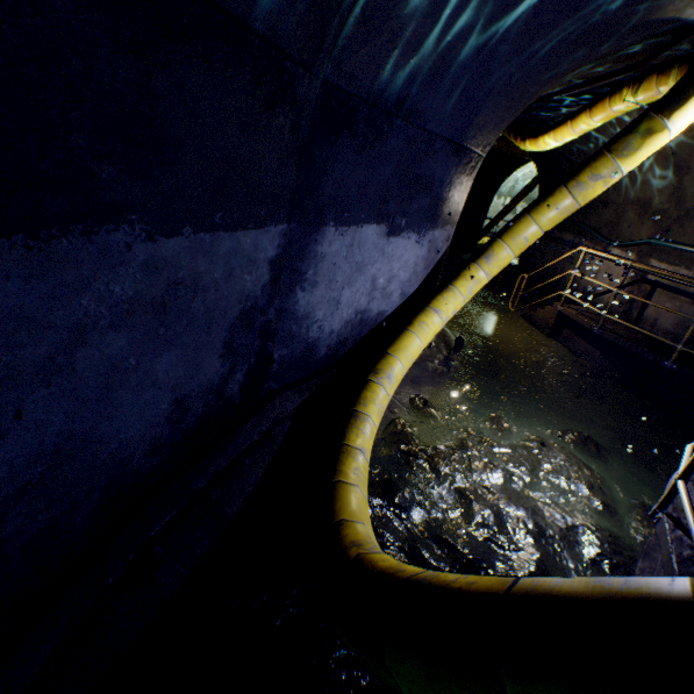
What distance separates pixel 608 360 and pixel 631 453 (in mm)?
2710

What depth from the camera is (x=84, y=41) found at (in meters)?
1.19

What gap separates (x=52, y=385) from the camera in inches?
58.5

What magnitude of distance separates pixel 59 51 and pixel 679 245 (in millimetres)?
9123

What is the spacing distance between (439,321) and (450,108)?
2.27 m

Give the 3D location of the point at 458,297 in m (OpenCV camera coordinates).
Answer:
(1.44, -0.65, 4.79)

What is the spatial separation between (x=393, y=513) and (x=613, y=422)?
182 inches

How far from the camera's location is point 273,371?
3.45 metres

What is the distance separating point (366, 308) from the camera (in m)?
4.37

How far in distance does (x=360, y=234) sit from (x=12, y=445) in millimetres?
3040

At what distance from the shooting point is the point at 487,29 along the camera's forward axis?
3122 millimetres

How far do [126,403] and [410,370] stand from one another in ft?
12.7

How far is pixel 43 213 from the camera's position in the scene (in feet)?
4.11

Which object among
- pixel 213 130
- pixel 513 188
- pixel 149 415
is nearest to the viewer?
pixel 213 130

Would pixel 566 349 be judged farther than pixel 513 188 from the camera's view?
No

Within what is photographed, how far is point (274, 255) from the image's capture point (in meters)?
2.80

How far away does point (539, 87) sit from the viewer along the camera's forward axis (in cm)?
440

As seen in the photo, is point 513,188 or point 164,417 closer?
point 164,417

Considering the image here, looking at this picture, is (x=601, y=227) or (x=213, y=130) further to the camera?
(x=601, y=227)

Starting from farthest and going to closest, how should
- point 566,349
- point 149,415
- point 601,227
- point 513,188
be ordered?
point 513,188 > point 601,227 > point 566,349 > point 149,415

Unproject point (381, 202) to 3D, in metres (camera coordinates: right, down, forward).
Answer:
(0.35, -1.44, 3.70)

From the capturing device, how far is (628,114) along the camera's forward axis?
7.01 meters

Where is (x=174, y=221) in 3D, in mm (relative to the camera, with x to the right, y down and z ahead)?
(-845, -618, 1828)
